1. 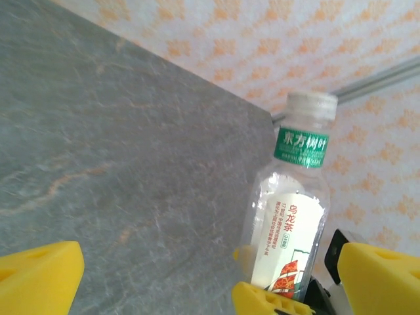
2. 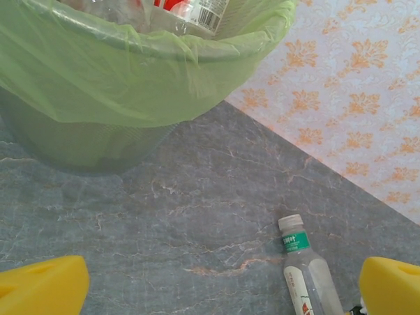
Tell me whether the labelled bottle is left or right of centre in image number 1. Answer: Right
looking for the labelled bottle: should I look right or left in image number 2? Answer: Right
